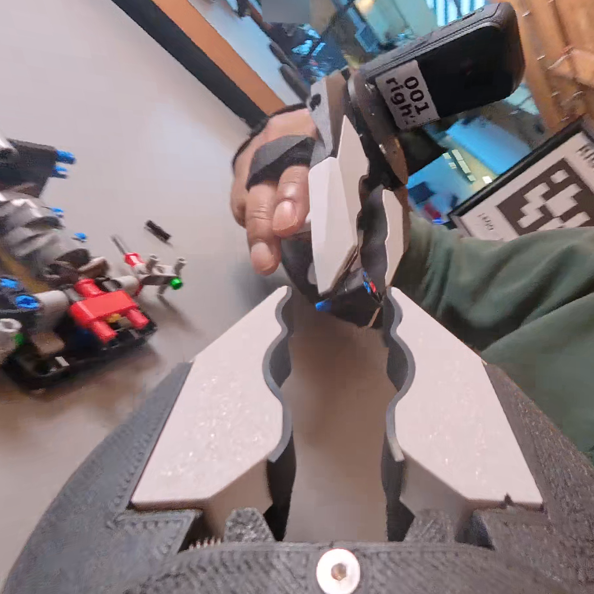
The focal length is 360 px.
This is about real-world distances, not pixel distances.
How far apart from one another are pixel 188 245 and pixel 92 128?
0.103 meters

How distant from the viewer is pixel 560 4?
4.312 metres

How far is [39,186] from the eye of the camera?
0.171m

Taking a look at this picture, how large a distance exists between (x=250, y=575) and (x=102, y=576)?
23 mm

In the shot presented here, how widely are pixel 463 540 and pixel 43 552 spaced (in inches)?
2.72

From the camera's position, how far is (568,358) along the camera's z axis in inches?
11.03

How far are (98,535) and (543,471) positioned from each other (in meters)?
0.078

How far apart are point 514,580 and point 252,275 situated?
0.270 meters

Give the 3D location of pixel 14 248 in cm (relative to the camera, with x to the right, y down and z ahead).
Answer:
(-9.7, -1.6, 14.3)

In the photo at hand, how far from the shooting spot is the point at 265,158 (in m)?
0.202

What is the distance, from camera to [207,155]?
1.318 ft

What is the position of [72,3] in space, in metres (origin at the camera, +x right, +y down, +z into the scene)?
(-0.211, -0.280, 0.407)

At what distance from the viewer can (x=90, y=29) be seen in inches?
15.60

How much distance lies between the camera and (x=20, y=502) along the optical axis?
112mm

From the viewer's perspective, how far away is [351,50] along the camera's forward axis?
5021 mm

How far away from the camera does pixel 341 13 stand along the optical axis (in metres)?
3.759

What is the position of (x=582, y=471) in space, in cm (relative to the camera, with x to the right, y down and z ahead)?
(5.4, 3.3, 6.0)

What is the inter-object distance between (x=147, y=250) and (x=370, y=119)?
0.151 metres
